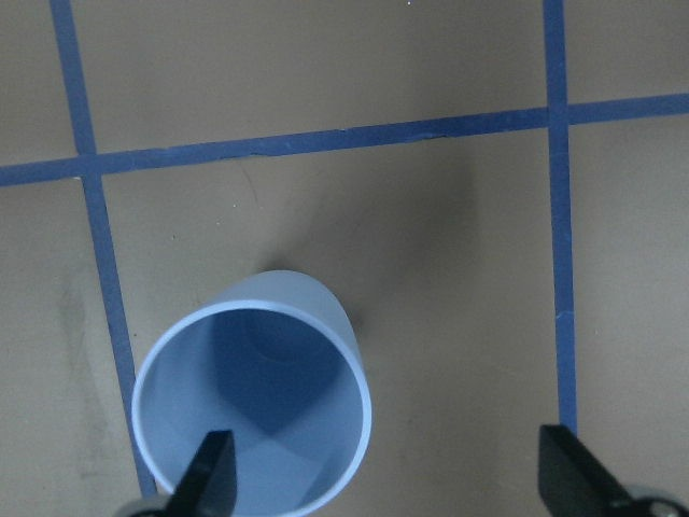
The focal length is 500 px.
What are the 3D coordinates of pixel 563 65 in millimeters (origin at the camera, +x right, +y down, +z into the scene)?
(105, -93, 241)

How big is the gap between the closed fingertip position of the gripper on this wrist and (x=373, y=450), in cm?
12.7

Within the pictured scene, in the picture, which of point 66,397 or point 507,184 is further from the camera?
point 66,397

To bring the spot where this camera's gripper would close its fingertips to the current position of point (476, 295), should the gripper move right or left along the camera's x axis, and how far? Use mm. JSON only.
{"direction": "right", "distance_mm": 56}

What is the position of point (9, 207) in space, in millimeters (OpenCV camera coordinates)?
(-172, -26, 253)

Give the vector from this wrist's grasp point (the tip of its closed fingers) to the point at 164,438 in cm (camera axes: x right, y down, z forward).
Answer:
(-7.5, 0.5, 1.3)

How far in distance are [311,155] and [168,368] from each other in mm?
122

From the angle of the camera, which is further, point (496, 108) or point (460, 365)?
point (460, 365)

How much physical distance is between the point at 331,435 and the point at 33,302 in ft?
0.58

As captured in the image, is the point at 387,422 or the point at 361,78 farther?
the point at 387,422

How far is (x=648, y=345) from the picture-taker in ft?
0.87

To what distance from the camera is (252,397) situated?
9.26 inches

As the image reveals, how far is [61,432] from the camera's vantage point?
0.903ft

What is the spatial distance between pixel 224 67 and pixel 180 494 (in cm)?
19.6

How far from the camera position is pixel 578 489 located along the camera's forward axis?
0.12m

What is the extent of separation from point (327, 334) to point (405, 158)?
0.12 meters

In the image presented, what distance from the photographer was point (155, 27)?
9.38 inches

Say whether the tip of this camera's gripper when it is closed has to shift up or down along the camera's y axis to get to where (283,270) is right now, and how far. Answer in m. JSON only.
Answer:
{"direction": "up", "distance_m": 0.051}

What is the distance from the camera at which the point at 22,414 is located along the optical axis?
274 millimetres

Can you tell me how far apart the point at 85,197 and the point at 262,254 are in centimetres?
9.3

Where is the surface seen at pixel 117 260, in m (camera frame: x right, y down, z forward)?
(-0.118, 0.001, 0.258)

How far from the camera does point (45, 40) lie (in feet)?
0.79

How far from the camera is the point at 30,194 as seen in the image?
25.2 centimetres

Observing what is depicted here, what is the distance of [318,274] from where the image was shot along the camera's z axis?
259mm

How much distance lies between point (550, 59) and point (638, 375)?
171 millimetres
